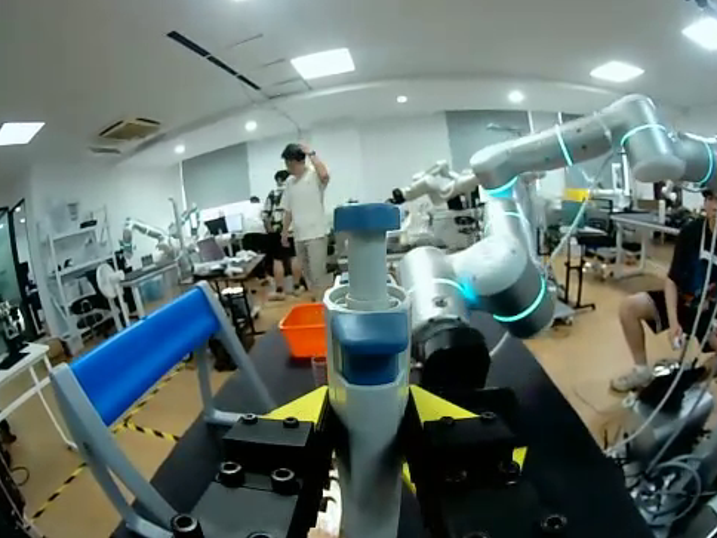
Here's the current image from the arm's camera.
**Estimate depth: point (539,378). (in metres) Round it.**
0.5 meters

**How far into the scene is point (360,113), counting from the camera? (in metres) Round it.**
4.8 meters

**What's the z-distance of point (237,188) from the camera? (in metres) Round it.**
5.6 meters

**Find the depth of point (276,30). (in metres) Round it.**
2.0 meters

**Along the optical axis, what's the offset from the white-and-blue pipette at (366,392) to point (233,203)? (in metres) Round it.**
5.6 meters

